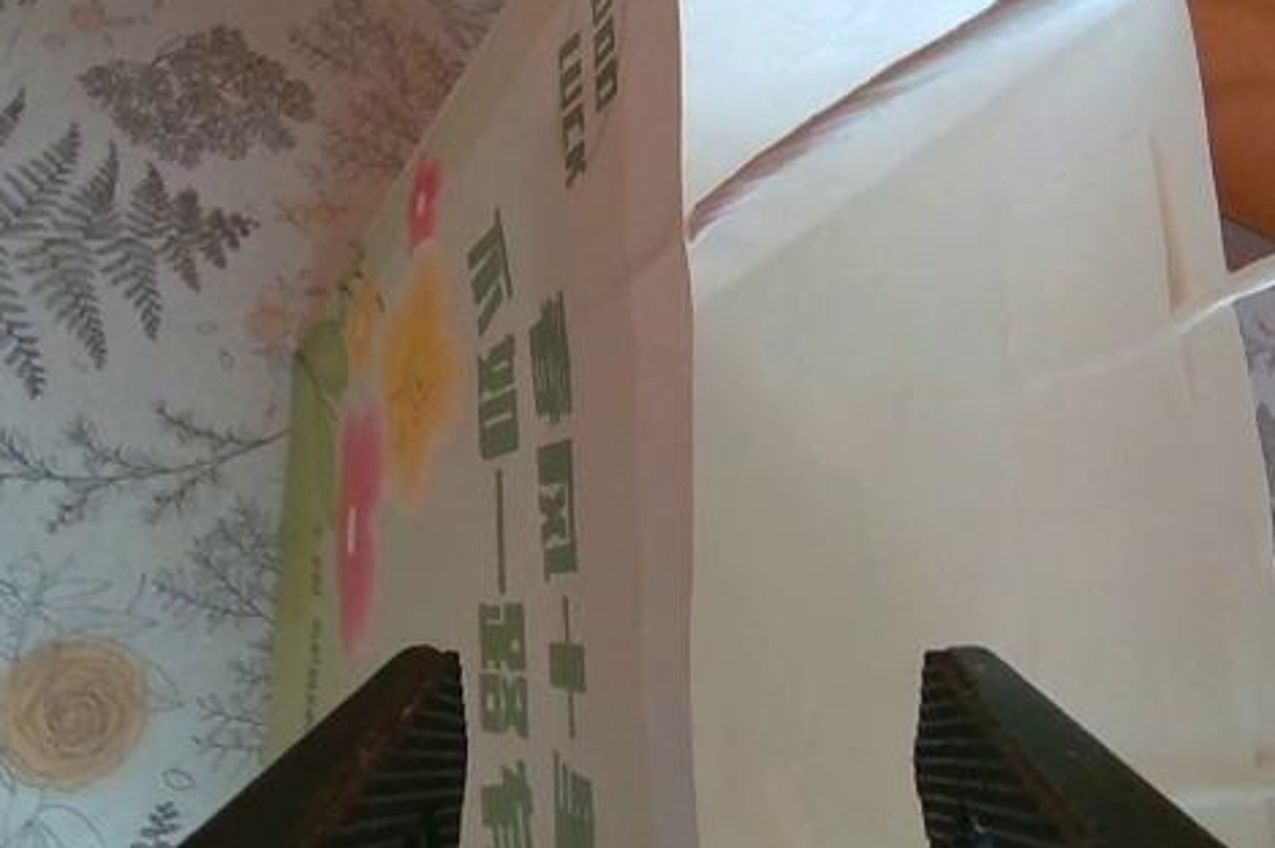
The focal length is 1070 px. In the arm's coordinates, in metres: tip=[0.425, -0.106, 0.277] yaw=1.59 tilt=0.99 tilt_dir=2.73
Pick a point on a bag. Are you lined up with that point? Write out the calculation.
Bag: pixel (925, 403)
Where the gripper would land if it went straight down: (200, 757)
Error right in the picture: about 0.118 m
Error up in the picture: about 0.074 m
Picture right, in the arm's axes = (cos(yaw), sin(yaw)) = (cos(1.59), sin(1.59)) = (-0.019, 1.000)
Picture up, in the arm's axes = (-sin(yaw), cos(yaw)) = (-1.000, -0.019)
Move = error right * picture right + error up * picture up = 0.118 * (-0.019, 1.000) + 0.074 * (-1.000, -0.019) = (-0.076, 0.117) m
Goal = tip + move = (0.425, -0.106) + (-0.076, 0.117) = (0.349, 0.011) m
Length of the move = sqrt((-0.076)^2 + 0.117^2) = 0.140 m
Lined up (within 0.02 m)? 0.140 >= 0.02, so no
